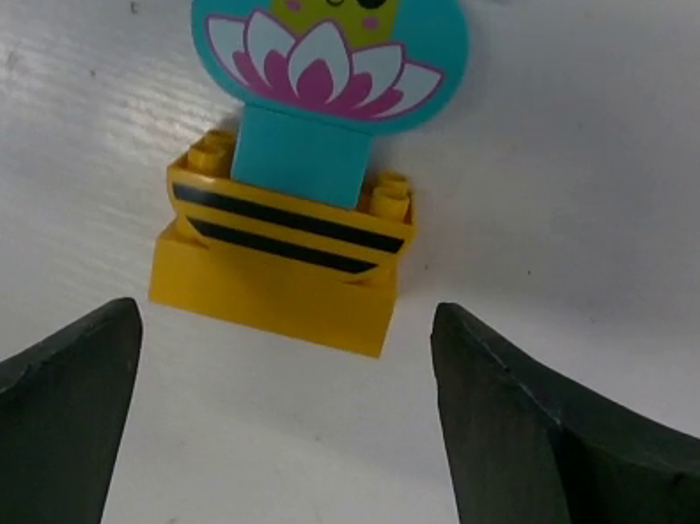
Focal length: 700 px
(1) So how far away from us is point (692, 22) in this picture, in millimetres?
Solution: 177 mm
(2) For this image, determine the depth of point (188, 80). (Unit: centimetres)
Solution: 19.0 cm
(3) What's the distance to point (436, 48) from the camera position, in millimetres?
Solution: 154 mm
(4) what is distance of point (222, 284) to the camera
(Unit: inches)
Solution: 7.1 in
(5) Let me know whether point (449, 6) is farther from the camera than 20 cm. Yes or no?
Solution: no
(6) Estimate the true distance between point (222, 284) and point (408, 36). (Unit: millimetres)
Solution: 77 mm
